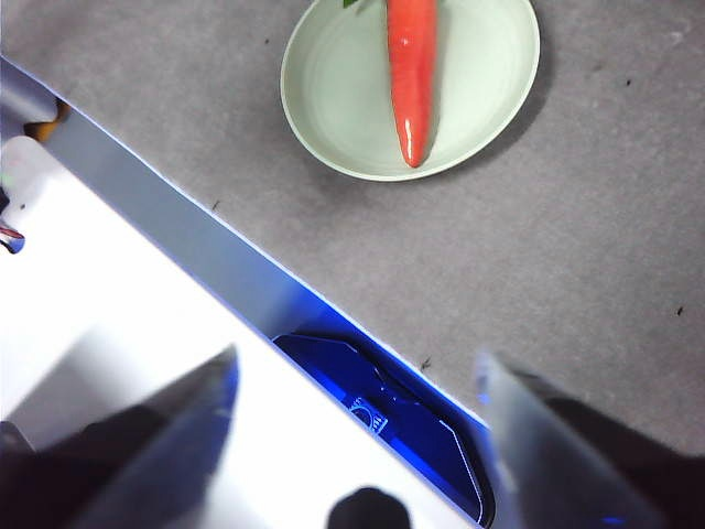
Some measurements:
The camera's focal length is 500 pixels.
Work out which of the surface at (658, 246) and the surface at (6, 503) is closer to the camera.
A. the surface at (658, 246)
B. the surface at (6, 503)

B. the surface at (6, 503)

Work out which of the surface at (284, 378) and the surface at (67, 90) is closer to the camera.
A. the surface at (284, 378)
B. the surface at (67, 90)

A. the surface at (284, 378)

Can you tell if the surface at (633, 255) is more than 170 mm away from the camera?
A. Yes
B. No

A. Yes

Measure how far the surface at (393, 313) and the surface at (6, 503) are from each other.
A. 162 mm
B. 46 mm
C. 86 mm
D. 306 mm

D. 306 mm

